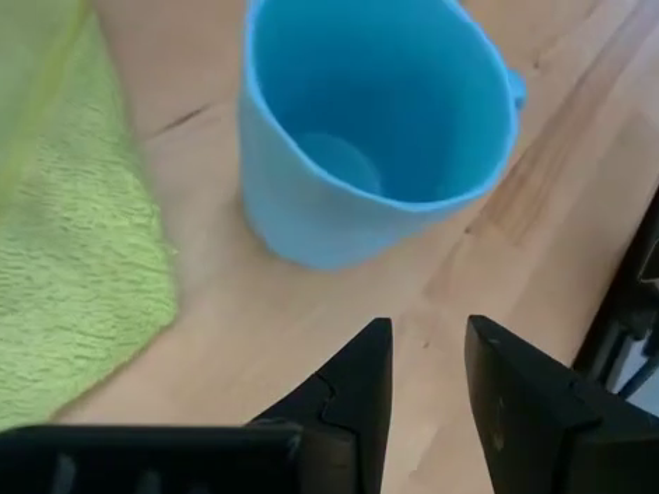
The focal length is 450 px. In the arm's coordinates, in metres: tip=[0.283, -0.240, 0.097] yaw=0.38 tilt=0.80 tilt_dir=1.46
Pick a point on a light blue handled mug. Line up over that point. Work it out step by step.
Light blue handled mug: at (382, 98)
Where the gripper would land: (300, 371)
Error right in the image ≈ 0.014 m
Error up in the image ≈ 0.108 m
Image right, in the arm's axes = (cos(yaw), sin(yaw)) = (cos(0.38), sin(0.38)) = (0.929, 0.371)
Image up, in the arm's axes = (-sin(yaw), cos(yaw)) = (-0.371, 0.929)
Move = error right × image right + error up × image up = 0.014 × (0.929, 0.371) + 0.108 × (-0.371, 0.929) = (-0.027, 0.106) m
Goal = tip + move = (0.283, -0.240) + (-0.027, 0.106) = (0.256, -0.134) m
Length of the move = √((-0.027)² + 0.106²) = 0.109 m
Lined up already (within 0.02 m)? 0.109 ≥ 0.02, so no
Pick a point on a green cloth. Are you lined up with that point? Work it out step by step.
Green cloth: at (51, 300)
Where the gripper would land: (300, 371)
Error right in the image ≈ -0.090 m
Error up in the image ≈ 0.017 m
Image right, in the arm's axes = (cos(yaw), sin(yaw)) = (cos(0.38), sin(0.38)) = (0.929, 0.371)
Image up, in the arm's axes = (-sin(yaw), cos(yaw)) = (-0.371, 0.929)
Move = error right × image right + error up × image up = -0.090 × (0.929, 0.371) + 0.017 × (-0.371, 0.929) = (-0.090, -0.018) m
Goal = tip + move = (0.283, -0.240) + (-0.090, -0.018) = (0.193, -0.258) m
Length of the move = √((-0.090)² + (-0.018)²) = 0.092 m
Lined up (within 0.02 m)? 0.092 ≥ 0.02, so no
